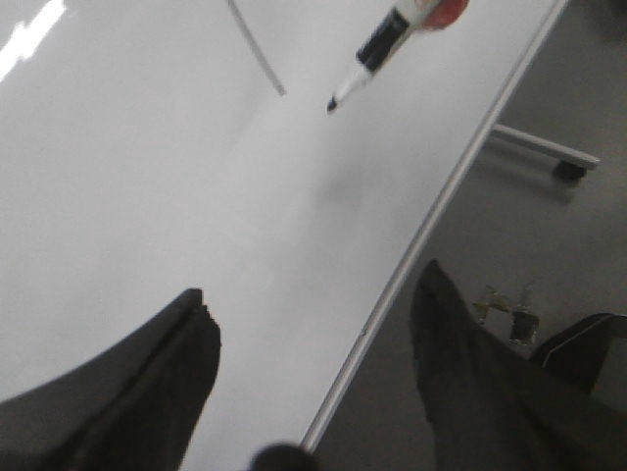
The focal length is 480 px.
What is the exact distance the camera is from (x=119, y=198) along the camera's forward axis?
29.9cm

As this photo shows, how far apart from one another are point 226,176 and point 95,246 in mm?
97

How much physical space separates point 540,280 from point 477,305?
0.515 ft

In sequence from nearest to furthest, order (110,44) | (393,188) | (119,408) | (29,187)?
1. (119,408)
2. (29,187)
3. (110,44)
4. (393,188)

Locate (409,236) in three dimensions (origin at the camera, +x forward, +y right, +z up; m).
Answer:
(0.459, 0.091, -0.022)

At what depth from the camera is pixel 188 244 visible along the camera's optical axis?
0.329m

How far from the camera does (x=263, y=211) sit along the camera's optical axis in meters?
0.360

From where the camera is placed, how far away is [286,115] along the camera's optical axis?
14.22 inches

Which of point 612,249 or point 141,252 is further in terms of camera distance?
point 612,249

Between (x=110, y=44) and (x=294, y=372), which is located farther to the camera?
(x=294, y=372)

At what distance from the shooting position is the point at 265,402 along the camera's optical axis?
381 mm

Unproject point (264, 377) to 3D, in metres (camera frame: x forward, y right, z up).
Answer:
(0.378, -0.039, -0.128)

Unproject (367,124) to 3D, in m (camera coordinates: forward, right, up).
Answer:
(0.408, 0.045, 0.076)

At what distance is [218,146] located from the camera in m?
0.334

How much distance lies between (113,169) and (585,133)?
1282 mm

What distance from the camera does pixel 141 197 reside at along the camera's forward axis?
30.7 cm

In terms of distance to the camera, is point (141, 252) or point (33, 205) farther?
point (141, 252)

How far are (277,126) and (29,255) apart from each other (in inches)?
7.14

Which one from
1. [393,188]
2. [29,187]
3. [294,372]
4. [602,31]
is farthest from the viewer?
[602,31]

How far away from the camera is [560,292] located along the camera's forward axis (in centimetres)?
112.2

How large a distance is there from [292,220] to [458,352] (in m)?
0.290

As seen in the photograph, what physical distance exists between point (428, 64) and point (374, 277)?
199 millimetres

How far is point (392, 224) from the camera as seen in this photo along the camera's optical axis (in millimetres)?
443
